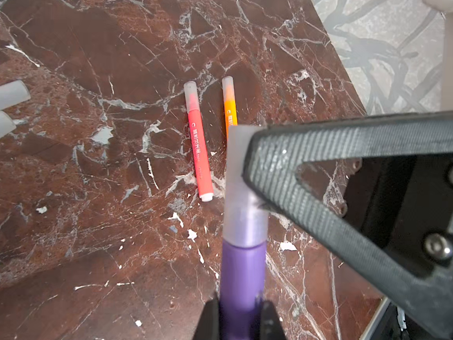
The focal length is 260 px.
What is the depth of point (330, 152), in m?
0.078
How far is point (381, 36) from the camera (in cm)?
61.8
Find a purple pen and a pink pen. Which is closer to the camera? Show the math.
Purple pen: at (245, 216), depth ≈ 7.9 cm
Pink pen: at (191, 89), depth ≈ 31.2 cm
Comparison: 7.9 < 31.2
Closer to the camera: purple pen
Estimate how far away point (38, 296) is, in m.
0.188
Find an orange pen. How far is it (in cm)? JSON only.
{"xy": [227, 82], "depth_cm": 35.7}
